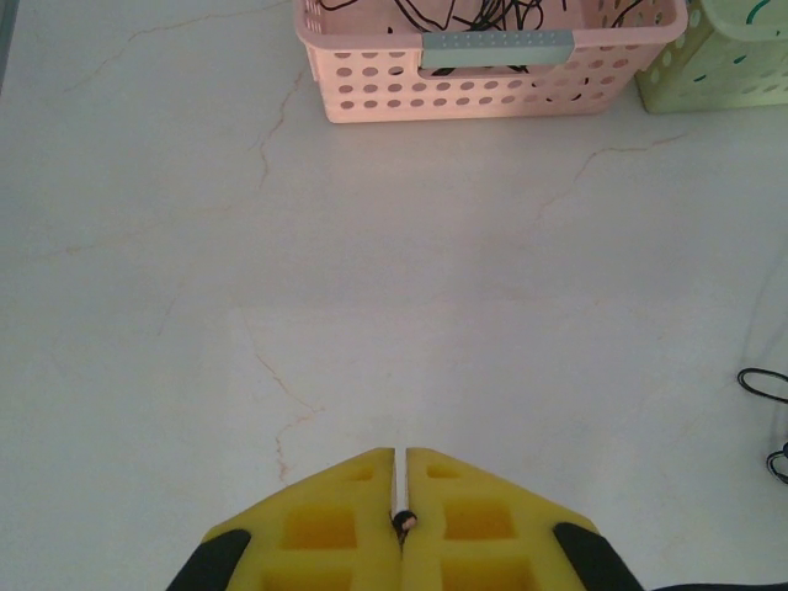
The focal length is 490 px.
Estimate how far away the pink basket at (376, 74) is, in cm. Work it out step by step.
True size ~ 19.4 cm
Opposite edges: (310, 61), (650, 61)
Size in pixels = 650 - 310 = 340 px
Distance from the camera = focal length * true size / size in pixels = 490 * 19.4 / 340 = 28.0 cm
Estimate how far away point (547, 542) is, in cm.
6.0
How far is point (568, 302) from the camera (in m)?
0.296
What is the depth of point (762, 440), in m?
0.276
